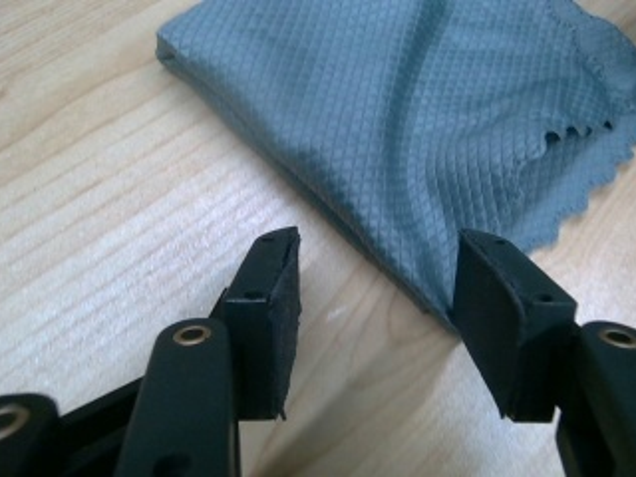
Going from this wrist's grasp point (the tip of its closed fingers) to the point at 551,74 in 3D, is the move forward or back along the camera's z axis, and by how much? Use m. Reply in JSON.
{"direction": "forward", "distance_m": 0.026}

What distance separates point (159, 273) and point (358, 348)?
0.175 ft

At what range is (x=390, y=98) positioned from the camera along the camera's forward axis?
0.348ft

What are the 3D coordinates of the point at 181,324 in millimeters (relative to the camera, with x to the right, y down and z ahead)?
(-22, 14, 71)

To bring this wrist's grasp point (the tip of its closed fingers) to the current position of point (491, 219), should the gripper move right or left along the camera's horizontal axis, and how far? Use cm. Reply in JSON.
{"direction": "right", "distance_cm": 2.7}

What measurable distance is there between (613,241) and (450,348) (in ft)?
0.195

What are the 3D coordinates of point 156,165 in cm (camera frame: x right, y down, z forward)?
(-4.5, -2.0, 12.2)

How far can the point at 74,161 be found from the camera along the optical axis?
122mm

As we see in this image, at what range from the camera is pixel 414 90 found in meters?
0.124

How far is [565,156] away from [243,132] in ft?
0.320

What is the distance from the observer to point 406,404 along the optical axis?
0.101 m

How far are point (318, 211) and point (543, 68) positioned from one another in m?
0.092

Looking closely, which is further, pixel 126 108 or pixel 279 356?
pixel 126 108

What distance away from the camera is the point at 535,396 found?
69 mm

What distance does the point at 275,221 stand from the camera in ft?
0.383

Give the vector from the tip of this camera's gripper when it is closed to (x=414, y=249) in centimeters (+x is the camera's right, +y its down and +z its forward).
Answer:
(0.7, -0.4, -1.6)

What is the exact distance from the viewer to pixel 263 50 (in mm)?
127

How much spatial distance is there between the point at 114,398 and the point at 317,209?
0.069m

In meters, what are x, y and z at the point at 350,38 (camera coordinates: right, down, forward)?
(0.010, -0.059, 0.126)

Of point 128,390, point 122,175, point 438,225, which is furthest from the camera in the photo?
point 122,175

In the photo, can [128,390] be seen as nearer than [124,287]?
Yes

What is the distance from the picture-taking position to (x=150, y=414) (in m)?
0.053

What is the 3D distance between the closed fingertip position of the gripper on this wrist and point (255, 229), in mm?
33

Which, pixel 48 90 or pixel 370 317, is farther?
pixel 48 90

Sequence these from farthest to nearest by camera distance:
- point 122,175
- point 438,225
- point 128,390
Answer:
point 122,175 > point 438,225 > point 128,390

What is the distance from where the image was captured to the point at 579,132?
13.1 cm

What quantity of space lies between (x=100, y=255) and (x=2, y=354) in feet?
0.099
